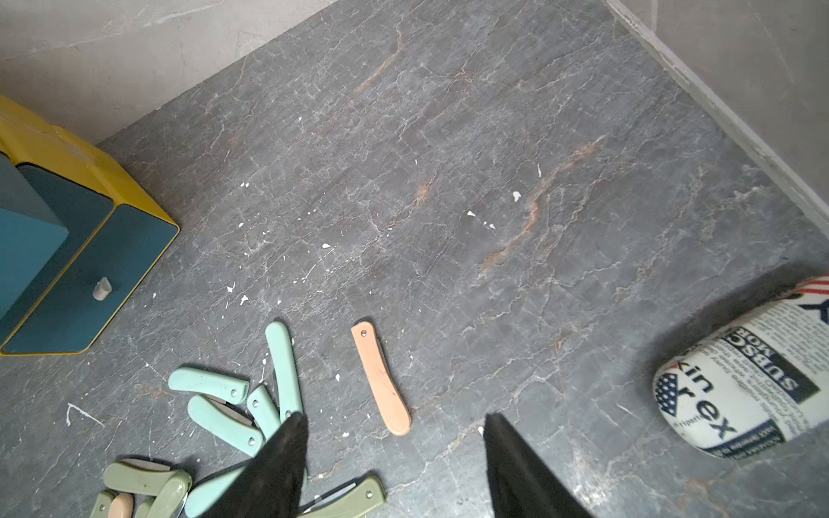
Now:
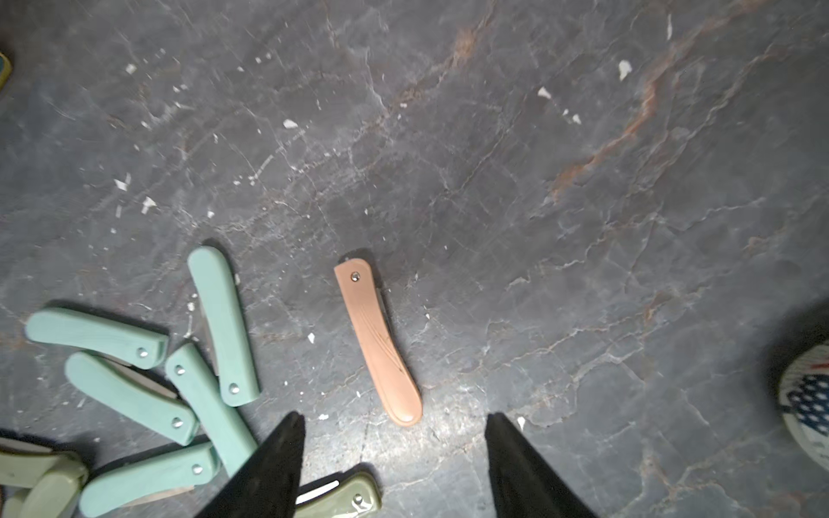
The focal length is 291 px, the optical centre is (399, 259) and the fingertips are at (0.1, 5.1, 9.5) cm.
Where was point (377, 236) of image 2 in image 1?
[377, 307]
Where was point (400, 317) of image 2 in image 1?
[393, 359]
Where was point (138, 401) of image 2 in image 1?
[229, 427]
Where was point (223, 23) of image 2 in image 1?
[290, 196]
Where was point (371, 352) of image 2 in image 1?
[375, 384]
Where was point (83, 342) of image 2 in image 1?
[199, 388]
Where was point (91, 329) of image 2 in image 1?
[204, 379]
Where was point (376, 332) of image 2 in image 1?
[378, 369]
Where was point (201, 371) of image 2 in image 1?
[268, 403]
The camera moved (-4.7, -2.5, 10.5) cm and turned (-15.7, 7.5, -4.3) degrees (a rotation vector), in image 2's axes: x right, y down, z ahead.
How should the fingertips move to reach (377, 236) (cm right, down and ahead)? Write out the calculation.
In image 1: (377, 307)
Lens distortion: small
Corrected for the turn = (377, 307) rotated by (15.7, -7.5, 4.3) degrees = (338, 224)
Parallax in x = 338 - 377 = -39 px
Pixels from centre = 338 - 399 = -61 px
Depth = (focal length × move right - pixels from centre × move ahead) / parallax = (291 × (-4.7) - (-61) × 10.5) / (-39) = (-1367.7 - (-640.5)) / (-39) = -727.2 / (-39) = 18.6 cm
Right of the camera = (x - centre x) × depth / focal length = (377 - 399) × 18.6 / 291 = -1.4 cm
Down from the camera = (y - centre y) × depth / focal length = (236 - 259) × 18.6 / 291 = -1.5 cm
Offset = (right, down, depth) - fingertips = (-1.4, -1.5, 18.6) - (0.1, 5.1, 9.5) = (-1.5, -6.6, 9.1) cm
Between the fingers? no
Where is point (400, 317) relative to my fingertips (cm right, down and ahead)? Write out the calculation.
In image 1: (393, 359)
Lens distortion: small
Corrected for the turn = (393, 359) rotated by (15.7, -7.5, 4.3) degrees = (351, 274)
Parallax in x = 351 - 400 = -49 px
Pixels from centre = 351 - 399 = -48 px
Depth = (focal length × move right - pixels from centre × move ahead) / parallax = (291 × (-4.7) - (-48) × 10.5) / (-49) = (-1367.7 - (-504)) / (-49) = -863.7 / (-49) = 17.6 cm
Right of the camera ≈ 0.1 cm
Down from the camera ≈ 3.3 cm
Offset = (right, down, depth) - fingertips = (0.1, 3.3, 17.6) - (0.1, 5.1, 9.5) = (0.0, -1.8, 8.1) cm
Between the fingers? no
